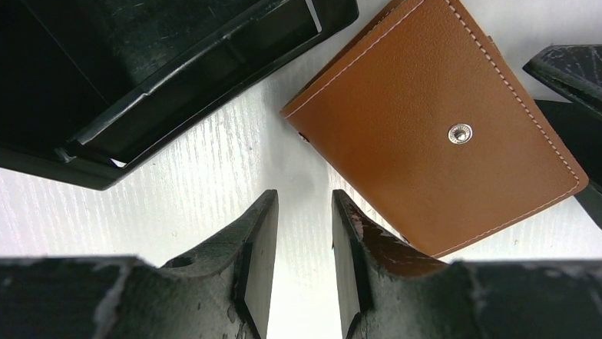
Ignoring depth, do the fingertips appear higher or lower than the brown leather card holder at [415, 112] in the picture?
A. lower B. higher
A
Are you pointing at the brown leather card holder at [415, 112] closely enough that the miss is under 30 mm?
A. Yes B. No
B
